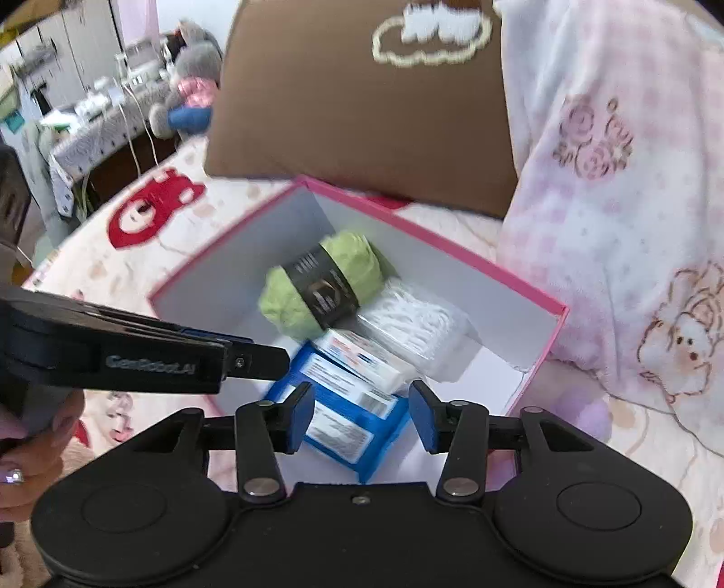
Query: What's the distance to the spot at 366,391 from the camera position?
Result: 10.6 in.
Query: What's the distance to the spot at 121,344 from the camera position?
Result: 3.5 in.
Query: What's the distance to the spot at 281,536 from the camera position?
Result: 1.8 in.
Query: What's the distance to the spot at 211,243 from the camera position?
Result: 11.4 in.
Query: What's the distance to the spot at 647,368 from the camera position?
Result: 8.1 in.
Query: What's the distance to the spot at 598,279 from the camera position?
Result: 8.3 in.
